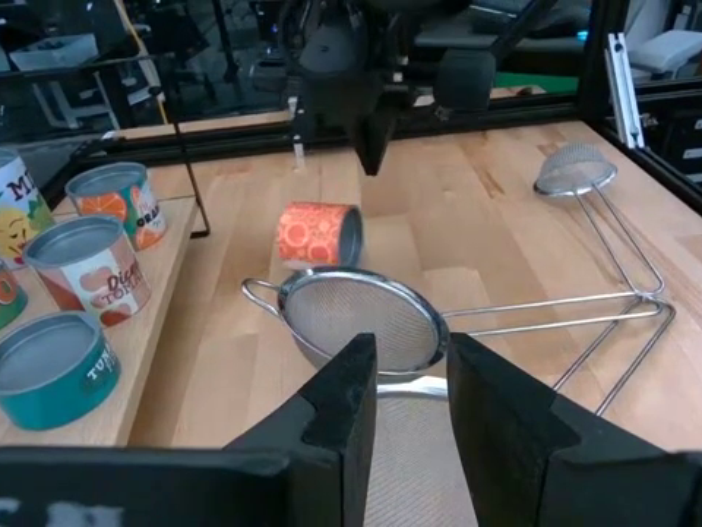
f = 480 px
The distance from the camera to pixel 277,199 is 56.4 centimetres.
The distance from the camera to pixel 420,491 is 26.2 centimetres.
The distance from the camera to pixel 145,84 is 245.8 centimetres.
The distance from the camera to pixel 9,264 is 40.0 centimetres.
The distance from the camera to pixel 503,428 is 7.0 centimetres.
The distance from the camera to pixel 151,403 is 33.8 centimetres.
